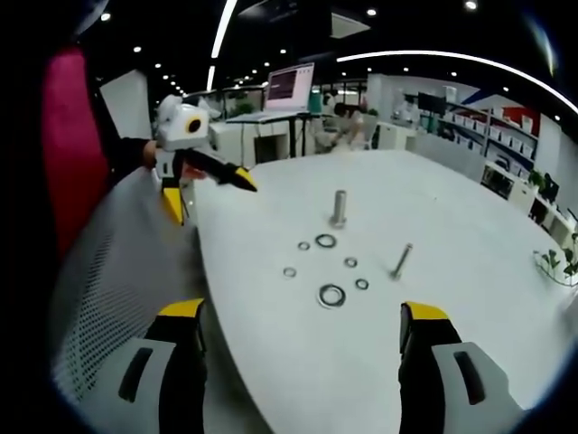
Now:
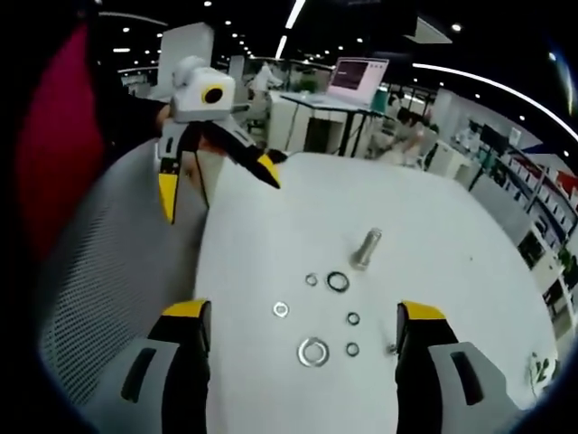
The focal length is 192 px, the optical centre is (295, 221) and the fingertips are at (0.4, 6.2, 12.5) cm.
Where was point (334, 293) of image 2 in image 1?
[326, 249]
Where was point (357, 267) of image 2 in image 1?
[337, 226]
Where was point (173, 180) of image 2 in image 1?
[177, 191]
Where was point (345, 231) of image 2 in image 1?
[318, 206]
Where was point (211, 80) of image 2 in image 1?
[191, 113]
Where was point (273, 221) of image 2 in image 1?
[257, 215]
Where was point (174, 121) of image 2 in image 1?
[164, 150]
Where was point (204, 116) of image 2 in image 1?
[187, 144]
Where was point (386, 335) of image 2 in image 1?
[384, 265]
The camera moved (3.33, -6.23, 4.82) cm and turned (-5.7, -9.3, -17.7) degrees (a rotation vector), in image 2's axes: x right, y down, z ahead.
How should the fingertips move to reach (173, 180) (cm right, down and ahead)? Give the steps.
Same point in image 1: (177, 191)
Lens distortion: significant, but it mostly cancels in the depth
Corrected for the turn = (177, 191) rotated by (5.7, 9.3, 17.7) degrees = (230, 146)
Shift in x = 230 - 173 = 57 px
Pixels from centre = 230 - 295 = -65 px
Depth = (focal length * move right - pixels from centre * move ahead) / shift = (192 * 3.33 - (-65) * 4.82) / 57 = (639.36 - (-313.3)) / 57 = 952.66 / 57 = 16.7 cm
Right of the camera ~ -12.7 cm
Down from the camera ~ -4.2 cm
Offset = (right, down, depth) - fingertips = (-12.7, -4.2, 16.7) - (0.4, 6.2, 12.5) = (-13.1, -10.4, 4.2) cm
Between the fingers? no
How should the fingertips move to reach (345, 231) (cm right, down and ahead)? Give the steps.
Same point in image 1: (318, 206)
Lens distortion: small
Corrected for the turn = (318, 206) rotated by (5.7, 9.3, 17.7) degrees = (357, 199)
Shift in y = 199 - 231 = -32 px
Pixels from centre = 199 - 221 = -22 px
Depth = (focal length * move down - pixels from centre * move ahead) / shift = (192 * (-6.23) - (-22) * 4.82) / (-32) = (-1196.16 - (-106.04)) / (-32) = -1090.12 / (-32) = 34.1 cm
Right of the camera ~ 9.0 cm
Down from the camera ~ 2.0 cm
Offset = (right, down, depth) - fingertips = (9.0, 2.0, 34.1) - (0.4, 6.2, 12.5) = (8.6, -4.2, 21.6) cm
Between the fingers? no
